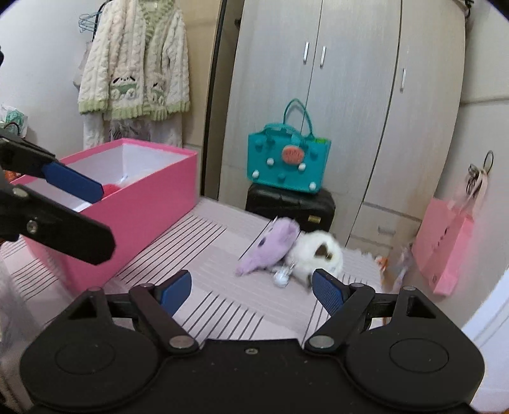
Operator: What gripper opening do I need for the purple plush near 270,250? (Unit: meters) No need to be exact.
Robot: I'd estimate 0.04 meters.
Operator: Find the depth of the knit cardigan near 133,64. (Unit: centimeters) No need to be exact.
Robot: Estimated at 76 centimeters.
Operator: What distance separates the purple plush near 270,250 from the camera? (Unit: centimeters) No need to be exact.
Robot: Close to 31 centimeters.
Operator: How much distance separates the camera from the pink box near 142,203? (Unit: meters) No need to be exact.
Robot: Roughly 0.30 meters.
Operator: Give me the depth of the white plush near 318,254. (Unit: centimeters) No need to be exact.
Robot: That's 28 centimeters.
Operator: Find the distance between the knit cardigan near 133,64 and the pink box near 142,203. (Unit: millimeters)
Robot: It comes to 878 millimeters.
